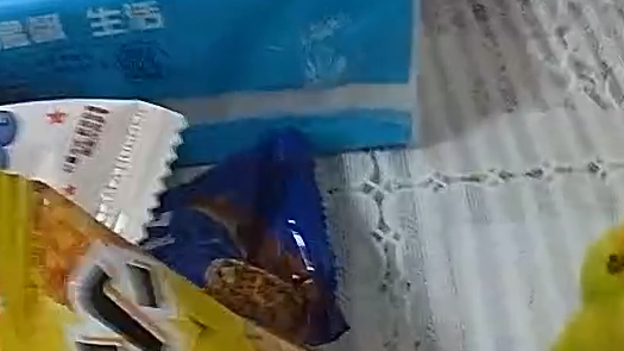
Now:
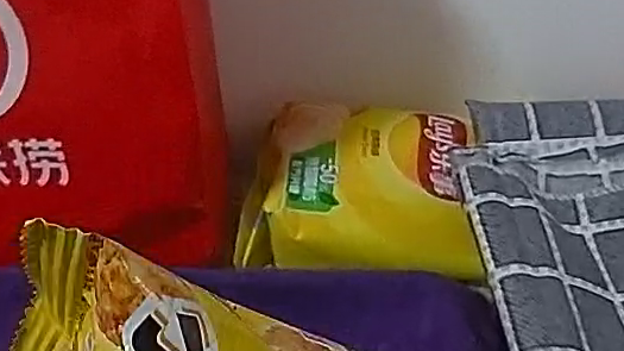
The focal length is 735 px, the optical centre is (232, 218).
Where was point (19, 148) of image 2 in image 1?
out of view
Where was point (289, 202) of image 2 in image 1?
out of view
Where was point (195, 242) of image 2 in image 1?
out of view
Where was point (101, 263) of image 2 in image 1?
moved
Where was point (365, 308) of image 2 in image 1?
out of view
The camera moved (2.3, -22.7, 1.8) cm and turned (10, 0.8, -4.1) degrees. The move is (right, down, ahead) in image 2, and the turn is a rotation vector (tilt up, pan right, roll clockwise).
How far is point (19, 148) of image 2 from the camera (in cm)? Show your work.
In image 1: out of view, so can't triangulate
Depth by eye: about 33.6 cm
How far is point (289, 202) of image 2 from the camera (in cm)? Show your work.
In image 1: out of view, so can't triangulate
Depth by eye: about 37.2 cm
